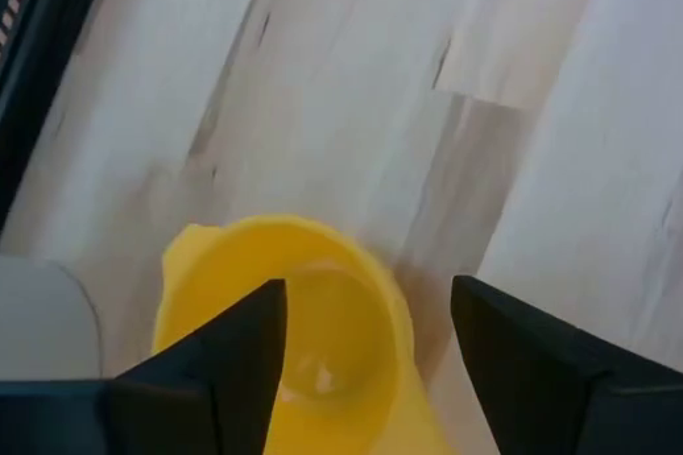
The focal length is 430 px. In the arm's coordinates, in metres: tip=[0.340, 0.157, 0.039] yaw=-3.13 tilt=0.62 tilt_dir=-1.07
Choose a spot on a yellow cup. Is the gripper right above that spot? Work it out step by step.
Yellow cup: pixel (352, 408)
Where the gripper would land: (398, 298)
Error right in the picture ≈ -0.017 m
Error up in the picture ≈ -0.038 m
Picture right, in the arm's axes = (cos(yaw), sin(yaw)) = (cos(-3.13), sin(-3.13)) = (-1.000, -0.012)
Picture up, in the arm's axes = (-sin(yaw), cos(yaw)) = (0.012, -1.000)
Move = error right · picture right + error up · picture up = -0.017 · (-1.000, -0.012) + (-0.038) · (0.012, -1.000) = (0.017, 0.038) m
Target = tip + move = (0.340, 0.157) + (0.017, 0.038) = (0.357, 0.195) m
Length of the move = √(0.017² + 0.038²) = 0.042 m
Lined up (within 0.02 m)? 0.042 ≥ 0.02, so no
